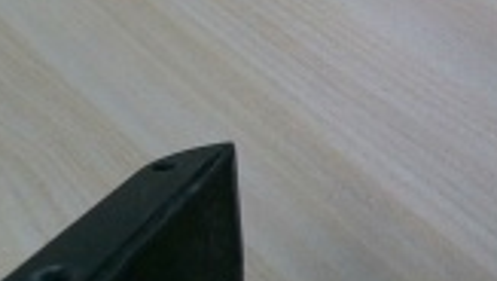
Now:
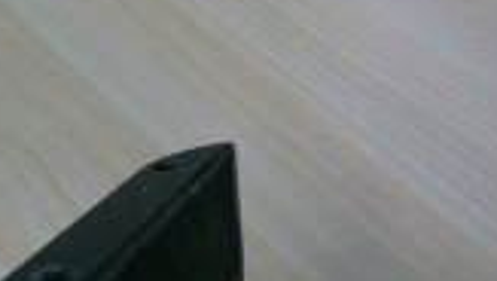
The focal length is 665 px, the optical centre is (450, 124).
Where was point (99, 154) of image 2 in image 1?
[89, 163]
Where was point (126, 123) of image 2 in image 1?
[117, 133]
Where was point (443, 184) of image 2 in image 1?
[431, 193]
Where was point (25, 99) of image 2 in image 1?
[16, 109]
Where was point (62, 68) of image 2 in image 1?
[53, 78]
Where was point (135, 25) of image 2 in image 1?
[126, 36]
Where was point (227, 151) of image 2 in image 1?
on the gripper
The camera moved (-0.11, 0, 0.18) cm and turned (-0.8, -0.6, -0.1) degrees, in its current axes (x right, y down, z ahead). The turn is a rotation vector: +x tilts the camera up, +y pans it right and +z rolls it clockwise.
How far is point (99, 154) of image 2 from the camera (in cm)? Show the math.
Same point in image 1: (89, 163)
Lens distortion: small
Corrected for the turn = (89, 163) rotated by (0.8, 0.6, 0.1) degrees = (98, 153)
Disparity in x = 98 - 99 = -1 px, too small to triangulate
Estimated depth ≈ 15.3 cm
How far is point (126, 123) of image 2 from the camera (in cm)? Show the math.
Same point in image 1: (117, 133)
Lens distortion: small
Corrected for the turn = (117, 133) rotated by (0.8, 0.6, 0.1) degrees = (126, 123)
Disparity in x = 126 - 126 = 0 px, too small to triangulate
Estimated depth ≈ 15.6 cm
